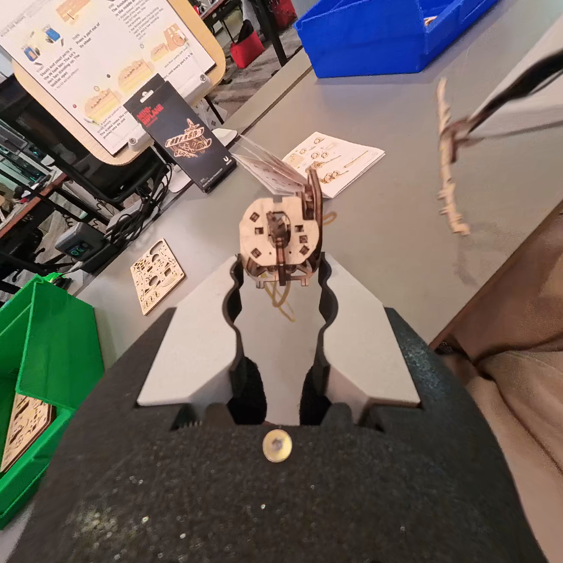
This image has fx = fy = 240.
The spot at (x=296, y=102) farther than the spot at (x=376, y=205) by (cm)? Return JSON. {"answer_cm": 25}
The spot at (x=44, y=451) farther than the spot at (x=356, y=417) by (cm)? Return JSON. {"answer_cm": 19}
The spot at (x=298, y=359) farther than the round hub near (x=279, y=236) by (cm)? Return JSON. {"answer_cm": 12}
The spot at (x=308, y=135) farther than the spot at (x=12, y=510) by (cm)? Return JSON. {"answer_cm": 15}
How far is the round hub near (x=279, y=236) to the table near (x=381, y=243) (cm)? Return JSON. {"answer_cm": 18}
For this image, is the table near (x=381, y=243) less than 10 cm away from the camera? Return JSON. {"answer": false}
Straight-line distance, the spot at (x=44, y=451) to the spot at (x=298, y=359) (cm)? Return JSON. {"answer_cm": 30}
